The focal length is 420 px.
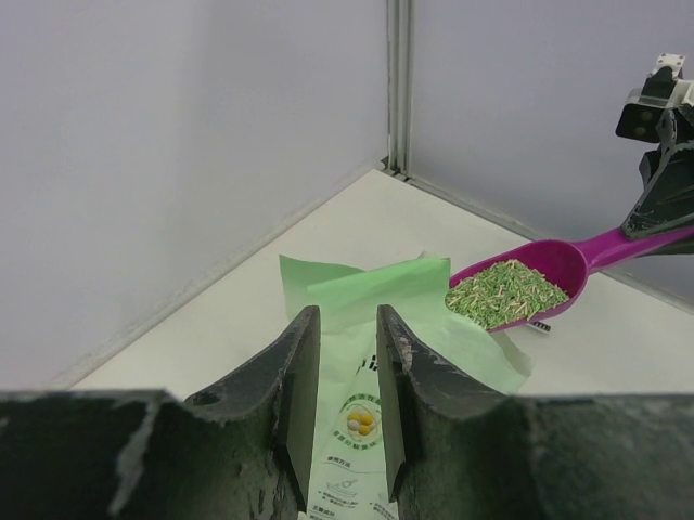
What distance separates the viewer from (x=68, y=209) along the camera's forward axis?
1.519ft

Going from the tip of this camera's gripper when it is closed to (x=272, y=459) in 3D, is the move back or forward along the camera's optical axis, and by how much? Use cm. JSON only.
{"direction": "back", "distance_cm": 8.8}

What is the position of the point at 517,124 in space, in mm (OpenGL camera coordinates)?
(263, 216, -673)

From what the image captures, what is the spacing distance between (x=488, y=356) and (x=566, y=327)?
353mm

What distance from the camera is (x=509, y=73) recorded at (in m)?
0.635

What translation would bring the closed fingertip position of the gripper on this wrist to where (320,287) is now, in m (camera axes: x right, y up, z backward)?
(-0.017, 0.003, -0.097)

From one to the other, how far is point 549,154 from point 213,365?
596 mm

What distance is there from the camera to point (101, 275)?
1.732 feet

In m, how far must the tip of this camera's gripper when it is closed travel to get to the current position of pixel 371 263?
0.533

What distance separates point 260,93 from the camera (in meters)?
0.583

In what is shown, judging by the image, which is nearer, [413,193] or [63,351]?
[63,351]

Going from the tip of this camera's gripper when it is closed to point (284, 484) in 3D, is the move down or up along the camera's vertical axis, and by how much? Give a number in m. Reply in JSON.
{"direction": "down", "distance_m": 0.019}

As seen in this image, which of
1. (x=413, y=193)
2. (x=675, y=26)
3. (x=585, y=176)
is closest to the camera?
(x=675, y=26)

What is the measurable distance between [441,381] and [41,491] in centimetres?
6.6

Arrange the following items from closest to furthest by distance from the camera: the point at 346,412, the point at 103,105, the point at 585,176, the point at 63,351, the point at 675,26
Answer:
the point at 346,412, the point at 103,105, the point at 675,26, the point at 63,351, the point at 585,176

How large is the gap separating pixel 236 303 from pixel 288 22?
40.4 cm

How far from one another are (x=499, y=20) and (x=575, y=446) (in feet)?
2.295

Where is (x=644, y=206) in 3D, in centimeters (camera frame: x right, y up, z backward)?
(21.4, 3.9, -30.8)

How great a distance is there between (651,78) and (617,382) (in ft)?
1.152

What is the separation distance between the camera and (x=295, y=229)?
0.747 metres

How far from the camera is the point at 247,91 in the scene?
56.5 cm

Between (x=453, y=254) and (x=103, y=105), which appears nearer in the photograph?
(x=103, y=105)

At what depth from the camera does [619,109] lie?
1.849 feet

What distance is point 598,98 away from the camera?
57.3 centimetres

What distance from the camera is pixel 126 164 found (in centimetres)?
48.8

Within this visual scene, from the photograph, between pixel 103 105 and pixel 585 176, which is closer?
pixel 103 105

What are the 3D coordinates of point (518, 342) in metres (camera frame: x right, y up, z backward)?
(0.222, -0.112, -0.565)
